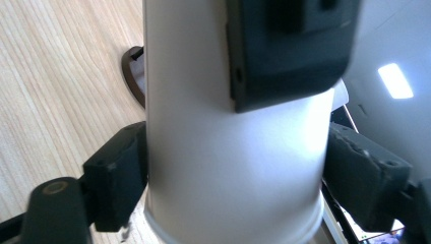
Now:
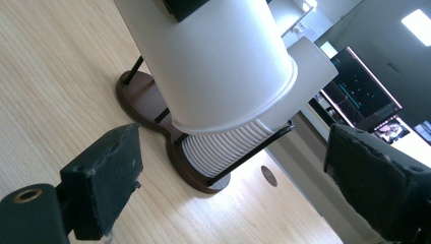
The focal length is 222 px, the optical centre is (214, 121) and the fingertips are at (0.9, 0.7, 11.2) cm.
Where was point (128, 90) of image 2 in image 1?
[135, 66]
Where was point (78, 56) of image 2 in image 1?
[90, 16]
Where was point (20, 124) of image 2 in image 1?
[18, 71]
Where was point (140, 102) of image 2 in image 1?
[143, 81]
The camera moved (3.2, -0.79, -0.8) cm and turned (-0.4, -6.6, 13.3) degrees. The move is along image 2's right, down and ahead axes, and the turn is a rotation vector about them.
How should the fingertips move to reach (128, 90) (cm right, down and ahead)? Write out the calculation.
Match in image 1: (135, 66)
Lens distortion: small
Corrected for the turn = (135, 66) rotated by (0.4, 6.6, -13.3) degrees = (152, 82)
Disparity in x = 152 - 128 = 24 px
Pixels from centre = 152 - 214 = -62 px
Depth = (focal length * move right - pixels from centre * move ahead) / disparity = (222 * 3.2 - (-62) * (-0.8)) / 24 = (710.4 - 49.6) / 24 = 660.8 / 24 = 27.5 cm
Right of the camera = (x - centre x) * depth / focal length = (128 - 214) * 27.5 / 222 = -10.7 cm
Down from the camera = (y - centre y) * depth / focal length = (90 - 121) * 27.5 / 222 = -3.8 cm
Offset = (right, down, depth) - fingertips = (-10.7, -3.8, 27.5) - (0.9, 0.7, 11.2) = (-11.6, -4.5, 16.3) cm
Between the fingers? no
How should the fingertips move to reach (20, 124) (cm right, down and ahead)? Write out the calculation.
Match in image 1: (18, 71)
Lens distortion: small
Corrected for the turn = (18, 71) rotated by (0.4, 6.6, -13.3) degrees = (54, 113)
Disparity in x = 54 - 20 = 34 px
Pixels from centre = 54 - 214 = -160 px
Depth = (focal length * move right - pixels from centre * move ahead) / disparity = (222 * 3.2 - (-160) * (-0.8)) / 34 = (710.4 - 128) / 34 = 582.4 / 34 = 17.1 cm
Right of the camera ≈ -15.1 cm
Down from the camera ≈ 0.2 cm
Offset = (right, down, depth) - fingertips = (-15.1, 0.2, 17.1) - (0.9, 0.7, 11.2) = (-16.0, -0.5, 5.9) cm
Between the fingers? no
